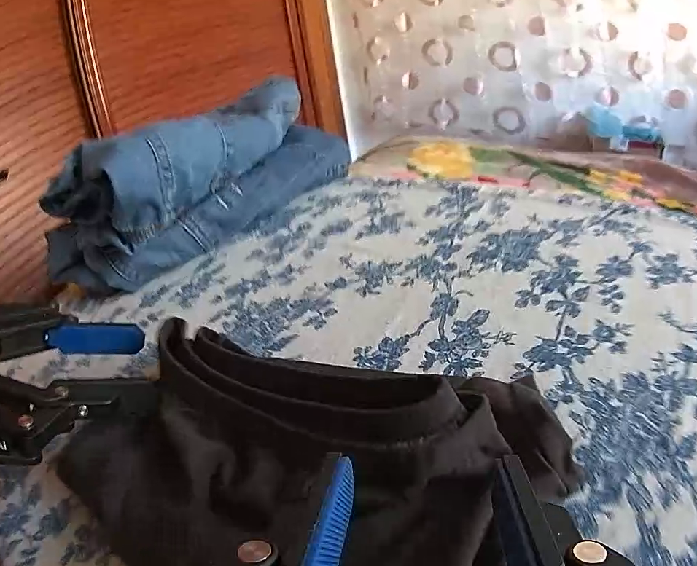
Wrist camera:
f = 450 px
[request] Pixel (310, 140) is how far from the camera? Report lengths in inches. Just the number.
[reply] 18.5
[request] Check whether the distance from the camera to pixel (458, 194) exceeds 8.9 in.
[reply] yes
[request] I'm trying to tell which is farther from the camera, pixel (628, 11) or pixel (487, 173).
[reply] pixel (628, 11)
